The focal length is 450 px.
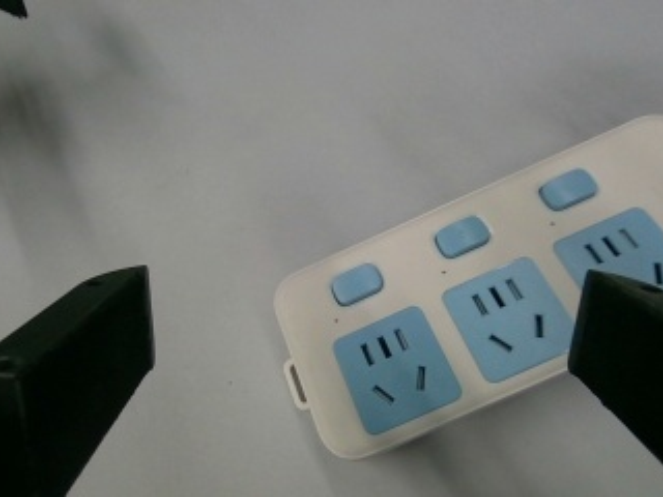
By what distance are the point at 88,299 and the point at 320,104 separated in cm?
18.9

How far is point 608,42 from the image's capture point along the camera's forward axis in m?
0.220

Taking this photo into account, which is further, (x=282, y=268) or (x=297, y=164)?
(x=297, y=164)

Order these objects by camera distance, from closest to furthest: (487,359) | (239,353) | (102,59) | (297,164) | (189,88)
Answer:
(487,359) < (239,353) < (297,164) < (189,88) < (102,59)

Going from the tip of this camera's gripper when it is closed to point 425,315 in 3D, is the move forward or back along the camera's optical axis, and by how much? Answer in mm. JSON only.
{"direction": "forward", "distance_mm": 45}

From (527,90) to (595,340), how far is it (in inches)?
6.48

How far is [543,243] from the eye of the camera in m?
0.160

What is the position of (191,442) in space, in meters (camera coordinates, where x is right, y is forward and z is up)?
(-0.059, 0.186, -0.081)

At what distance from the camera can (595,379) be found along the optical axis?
9.1 centimetres

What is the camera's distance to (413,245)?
6.66 inches

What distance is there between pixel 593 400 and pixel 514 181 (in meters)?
0.084

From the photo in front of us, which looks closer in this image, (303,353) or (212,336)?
(303,353)

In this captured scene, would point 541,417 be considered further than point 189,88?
No

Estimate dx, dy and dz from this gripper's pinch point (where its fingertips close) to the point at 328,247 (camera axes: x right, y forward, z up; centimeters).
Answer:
(-0.6, 9.5, 0.7)

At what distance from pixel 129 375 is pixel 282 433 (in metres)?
0.109

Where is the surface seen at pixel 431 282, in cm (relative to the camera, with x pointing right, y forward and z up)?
(3.6, 16.2, -1.2)

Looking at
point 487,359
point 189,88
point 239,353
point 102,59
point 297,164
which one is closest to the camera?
point 487,359

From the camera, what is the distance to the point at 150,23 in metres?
0.299

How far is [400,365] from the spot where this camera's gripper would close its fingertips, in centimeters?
5.5

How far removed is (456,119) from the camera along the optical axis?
22.1 cm

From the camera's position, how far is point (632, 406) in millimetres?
82

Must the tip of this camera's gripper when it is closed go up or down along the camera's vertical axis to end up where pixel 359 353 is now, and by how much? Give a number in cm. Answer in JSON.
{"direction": "down", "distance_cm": 3.0}

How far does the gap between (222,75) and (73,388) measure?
0.772ft

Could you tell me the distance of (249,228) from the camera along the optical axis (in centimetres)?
22.0

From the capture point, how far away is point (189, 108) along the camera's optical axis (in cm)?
26.0

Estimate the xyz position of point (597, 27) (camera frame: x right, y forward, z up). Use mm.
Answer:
(130, 224, 108)

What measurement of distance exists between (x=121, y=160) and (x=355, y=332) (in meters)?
0.180
